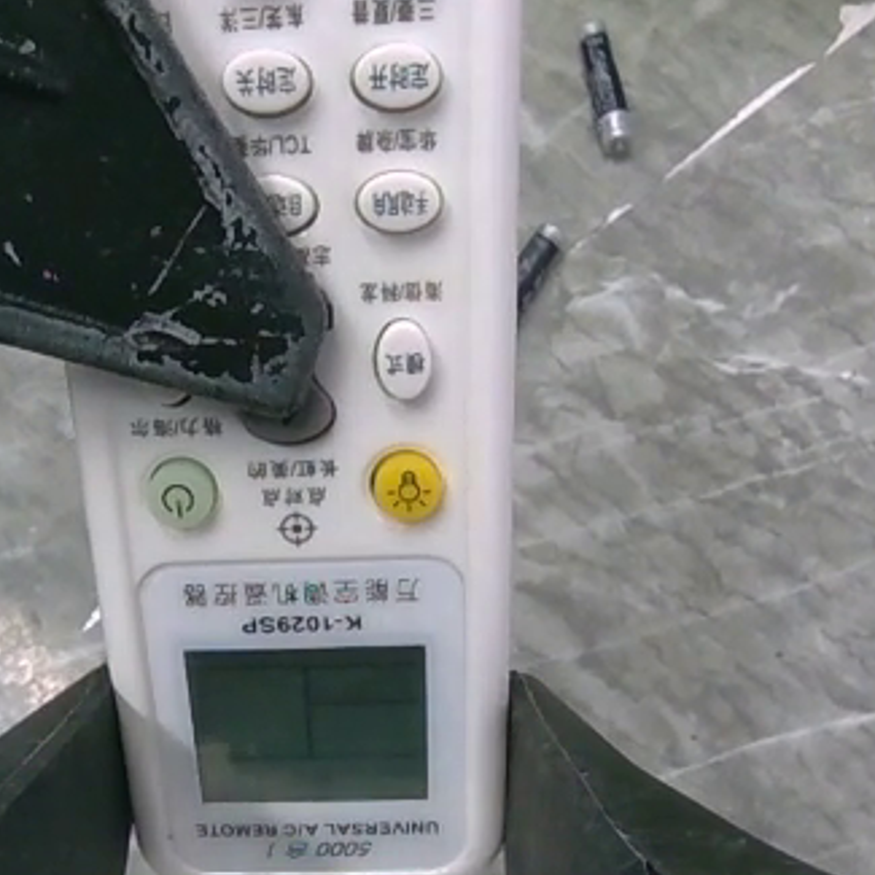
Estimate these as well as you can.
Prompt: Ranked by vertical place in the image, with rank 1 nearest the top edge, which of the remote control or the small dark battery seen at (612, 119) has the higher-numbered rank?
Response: The remote control.

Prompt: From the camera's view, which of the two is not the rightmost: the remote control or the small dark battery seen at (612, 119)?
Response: The remote control.

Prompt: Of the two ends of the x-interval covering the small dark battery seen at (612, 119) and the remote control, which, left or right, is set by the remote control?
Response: Left.

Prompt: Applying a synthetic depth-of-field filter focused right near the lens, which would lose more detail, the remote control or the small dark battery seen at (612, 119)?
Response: The small dark battery.

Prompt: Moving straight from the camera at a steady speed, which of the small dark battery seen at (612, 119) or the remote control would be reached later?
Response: The small dark battery.

